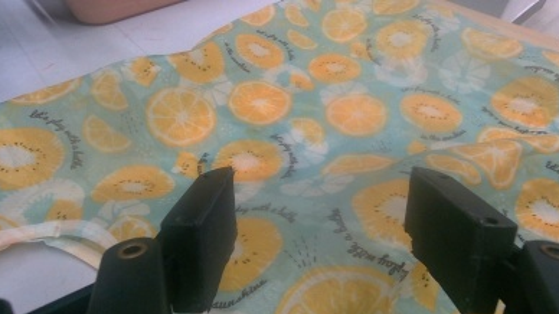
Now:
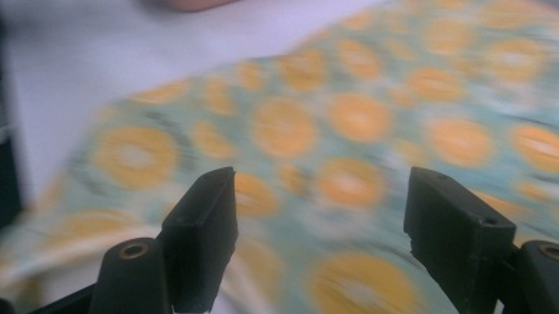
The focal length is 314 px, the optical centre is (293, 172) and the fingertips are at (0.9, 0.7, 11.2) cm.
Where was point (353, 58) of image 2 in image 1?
[254, 50]
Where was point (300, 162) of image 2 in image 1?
[199, 148]
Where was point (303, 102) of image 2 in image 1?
[201, 93]
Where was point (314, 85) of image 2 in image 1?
[213, 77]
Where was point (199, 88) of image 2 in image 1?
[87, 85]
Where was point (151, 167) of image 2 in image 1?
[34, 165]
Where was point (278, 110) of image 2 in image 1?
[175, 101]
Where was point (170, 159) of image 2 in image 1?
[56, 156]
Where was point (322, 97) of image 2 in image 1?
[221, 87]
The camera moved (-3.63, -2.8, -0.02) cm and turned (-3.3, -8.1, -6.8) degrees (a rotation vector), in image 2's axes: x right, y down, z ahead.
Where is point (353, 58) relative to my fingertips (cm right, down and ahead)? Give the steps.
Match in image 1: (254, 50)
Lens distortion: small
With the camera's turn undone = (254, 50) rotated by (3.3, 8.1, 6.8) degrees = (314, 28)
Parallax in x = 314 - 353 = -39 px
Pixels from centre = 314 - 293 = 21 px
Depth = (focal length * move right - pixels from centre * move ahead) / parallax = (314 * (-3.63) - 21 * (-0.02)) / (-39) = (-1139.82 - (-0.42)) / (-39) = -1139.4 / (-39) = 29.2 cm
Right of the camera = (x - centre x) * depth / focal length = (353 - 293) * 29.2 / 314 = 5.6 cm
Down from the camera = (y - centre y) * depth / focal length = (58 - 172) * 29.2 / 314 = -10.6 cm
From the fingertips = (right, down, depth) - fingertips = (5.6, -10.6, 29.2) - (0.9, 0.7, 11.2) = (4.7, -11.3, 18.0) cm
Between the fingers? no
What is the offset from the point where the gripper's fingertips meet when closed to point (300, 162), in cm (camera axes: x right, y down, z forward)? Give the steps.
Match in image 1: (199, 148)
Lens distortion: small
With the camera's turn undone = (199, 148) rotated by (3.3, 8.1, 6.8) degrees = (250, 123)
Parallax in x = 250 - 300 = -50 px
Pixels from centre = 250 - 293 = -43 px
Depth = (focal length * move right - pixels from centre * move ahead) / parallax = (314 * (-3.63) - (-43) * (-0.02)) / (-50) = (-1139.82 - 0.86) / (-50) = -1140.68 / (-50) = 22.8 cm
Right of the camera = (x - centre x) * depth / focal length = (300 - 293) * 22.8 / 314 = 0.5 cm
Down from the camera = (y - centre y) * depth / focal length = (162 - 172) * 22.8 / 314 = -0.7 cm
From the fingertips = (right, down, depth) - fingertips = (0.5, -0.7, 22.8) - (0.9, 0.7, 11.2) = (-0.4, -1.4, 11.6) cm
Between the fingers? no
